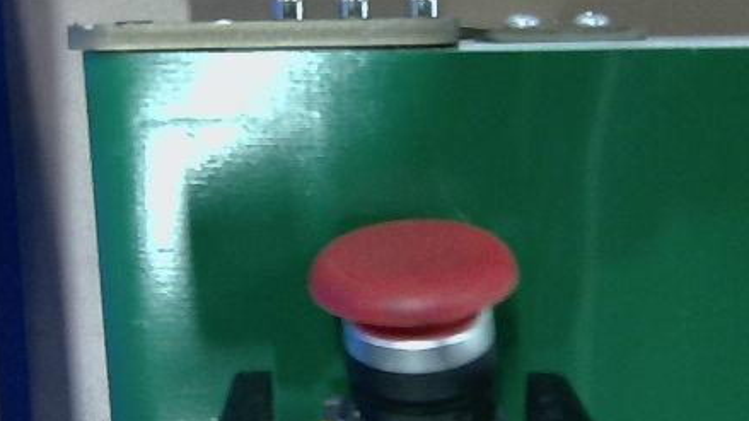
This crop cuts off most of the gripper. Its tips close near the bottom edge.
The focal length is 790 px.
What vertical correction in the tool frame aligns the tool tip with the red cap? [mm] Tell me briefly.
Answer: Estimate: 30mm up.
